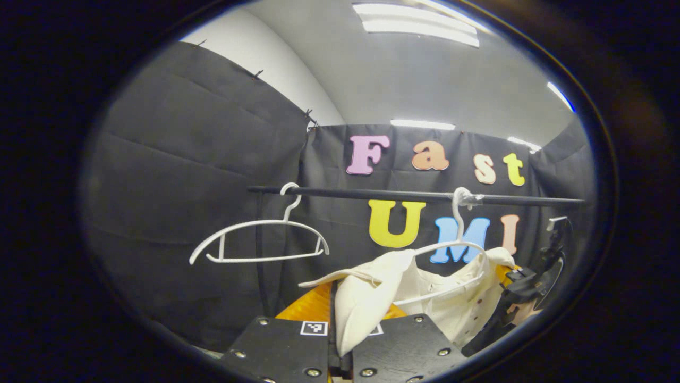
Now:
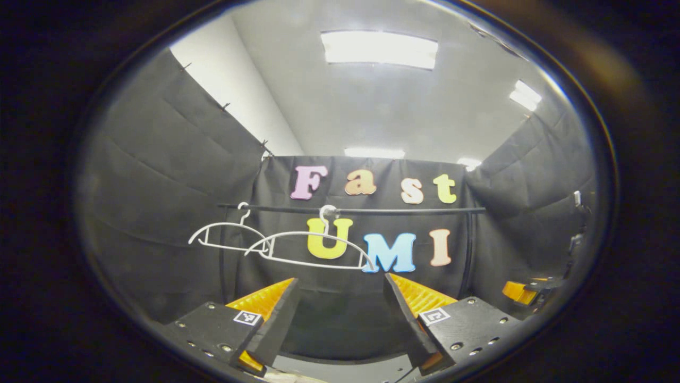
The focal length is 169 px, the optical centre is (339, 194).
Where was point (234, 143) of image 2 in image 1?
[272, 112]
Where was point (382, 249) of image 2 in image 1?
[454, 236]
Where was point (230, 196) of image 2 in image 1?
[272, 174]
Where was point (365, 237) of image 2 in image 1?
[437, 221]
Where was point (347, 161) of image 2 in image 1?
[410, 132]
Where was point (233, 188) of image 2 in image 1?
[275, 165]
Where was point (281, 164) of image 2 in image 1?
[331, 135]
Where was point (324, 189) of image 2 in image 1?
[388, 162]
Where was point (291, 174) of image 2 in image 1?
[346, 145]
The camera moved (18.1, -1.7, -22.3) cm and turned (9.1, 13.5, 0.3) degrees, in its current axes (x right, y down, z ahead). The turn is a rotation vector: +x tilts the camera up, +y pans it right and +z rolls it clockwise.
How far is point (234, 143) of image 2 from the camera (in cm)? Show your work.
Match in image 1: (272, 112)
Lens distortion: too large to triangulate
Depth ≈ 125.1 cm
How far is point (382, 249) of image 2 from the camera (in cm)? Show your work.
Match in image 1: (454, 236)
Lens distortion: too large to triangulate
Depth ≈ 102.0 cm
